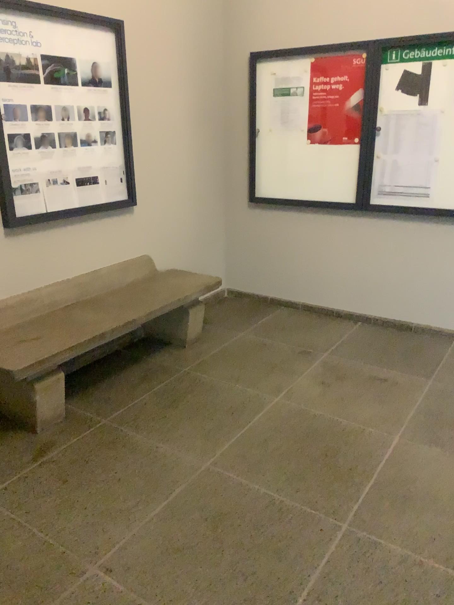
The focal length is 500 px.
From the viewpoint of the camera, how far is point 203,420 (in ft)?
8.79

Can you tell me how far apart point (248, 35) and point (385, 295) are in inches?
88.8

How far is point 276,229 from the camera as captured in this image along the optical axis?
417 centimetres

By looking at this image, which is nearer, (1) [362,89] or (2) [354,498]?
(2) [354,498]

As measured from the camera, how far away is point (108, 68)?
10.2 ft

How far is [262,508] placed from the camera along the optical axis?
206 cm

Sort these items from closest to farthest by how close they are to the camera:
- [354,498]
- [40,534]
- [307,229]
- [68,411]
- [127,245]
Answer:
[40,534] < [354,498] < [68,411] < [127,245] < [307,229]

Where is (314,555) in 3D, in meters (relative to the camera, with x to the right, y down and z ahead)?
(0.32, 0.95, 1.84)

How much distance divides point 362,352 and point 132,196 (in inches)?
74.3

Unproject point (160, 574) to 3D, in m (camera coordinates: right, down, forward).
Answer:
(-0.23, 0.98, 1.76)

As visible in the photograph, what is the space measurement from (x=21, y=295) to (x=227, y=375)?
51.6 inches

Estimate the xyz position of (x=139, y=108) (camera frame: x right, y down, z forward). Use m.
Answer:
(-0.57, -1.24, 3.33)

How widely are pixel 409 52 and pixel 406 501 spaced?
273 cm

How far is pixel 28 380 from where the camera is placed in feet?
7.84

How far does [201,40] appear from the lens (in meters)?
3.82

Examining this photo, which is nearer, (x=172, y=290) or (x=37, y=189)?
(x=37, y=189)

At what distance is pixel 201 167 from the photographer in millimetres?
4105

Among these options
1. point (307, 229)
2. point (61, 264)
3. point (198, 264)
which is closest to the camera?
point (61, 264)

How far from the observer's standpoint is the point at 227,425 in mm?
2637

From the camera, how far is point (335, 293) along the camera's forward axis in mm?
4023

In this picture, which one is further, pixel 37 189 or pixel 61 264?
pixel 61 264

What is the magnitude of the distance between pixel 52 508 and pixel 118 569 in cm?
45

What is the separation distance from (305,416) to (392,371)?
0.80 m
